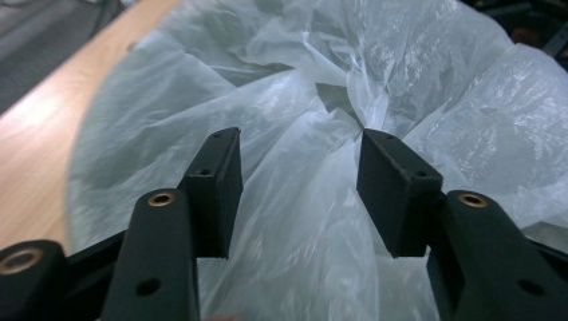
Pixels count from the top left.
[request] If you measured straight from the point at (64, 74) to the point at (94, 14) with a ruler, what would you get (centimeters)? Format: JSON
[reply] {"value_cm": 139.9}
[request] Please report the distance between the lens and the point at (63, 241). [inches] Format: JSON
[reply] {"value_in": 11.4}
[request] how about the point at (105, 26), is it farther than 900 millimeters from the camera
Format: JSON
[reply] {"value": true}
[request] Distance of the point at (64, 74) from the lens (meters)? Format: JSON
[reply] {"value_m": 0.404}
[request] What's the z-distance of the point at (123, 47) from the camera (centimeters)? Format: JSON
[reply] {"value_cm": 43.5}
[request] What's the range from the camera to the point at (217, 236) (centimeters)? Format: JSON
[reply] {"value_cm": 7.7}
